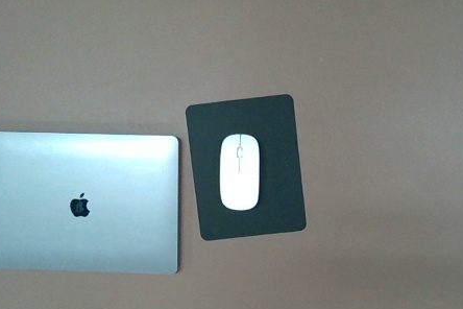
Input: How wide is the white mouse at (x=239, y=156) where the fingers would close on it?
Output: ~58 mm.
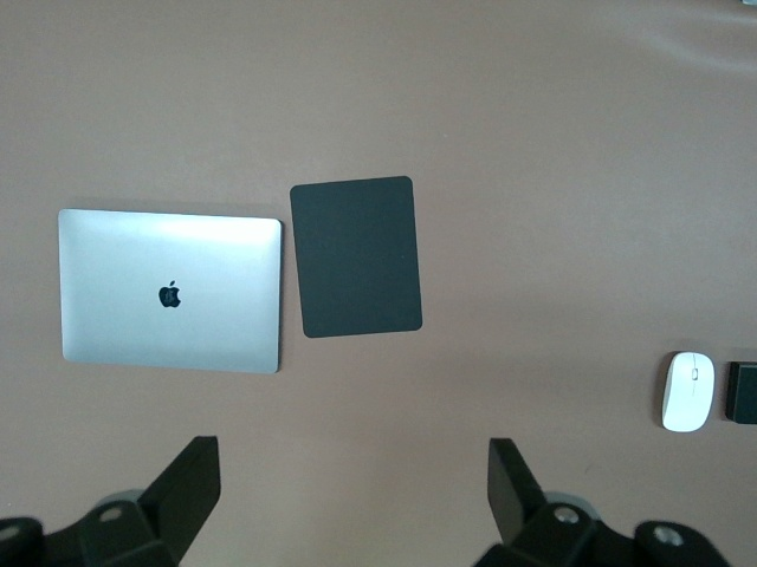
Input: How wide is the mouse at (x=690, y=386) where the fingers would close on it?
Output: ~64 mm.
